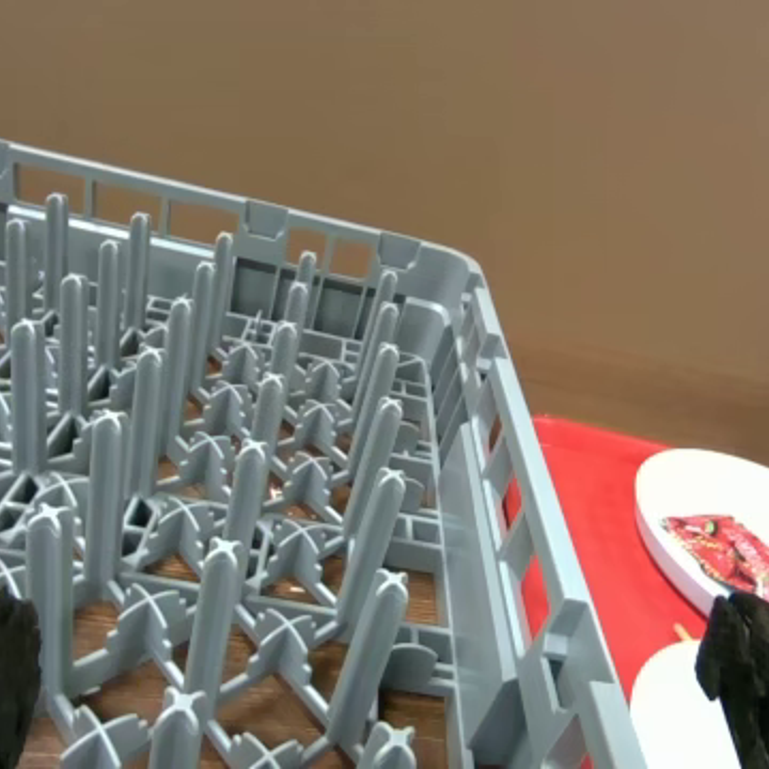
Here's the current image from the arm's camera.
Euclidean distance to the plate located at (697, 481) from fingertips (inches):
16.8
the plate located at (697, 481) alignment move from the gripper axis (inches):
8.4 to the right, 7.4 down
